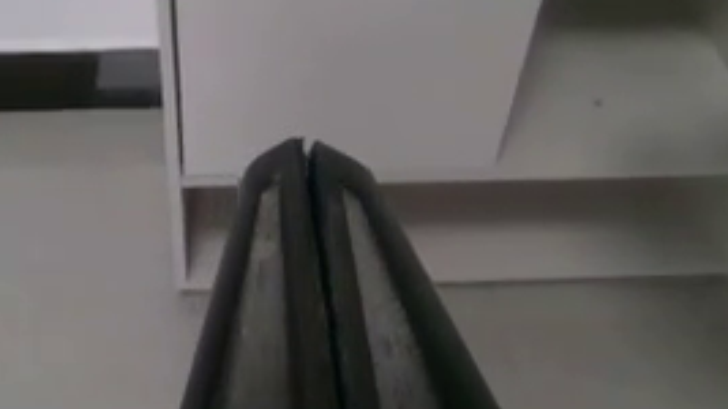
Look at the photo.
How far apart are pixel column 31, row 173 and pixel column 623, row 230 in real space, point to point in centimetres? 55.4cm.
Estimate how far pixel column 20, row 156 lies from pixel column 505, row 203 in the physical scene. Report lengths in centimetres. 46.2cm.
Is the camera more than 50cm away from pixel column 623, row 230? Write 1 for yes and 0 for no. 1
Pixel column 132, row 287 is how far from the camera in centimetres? 74.2cm.
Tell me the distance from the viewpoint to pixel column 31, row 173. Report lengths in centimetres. 81.2cm.
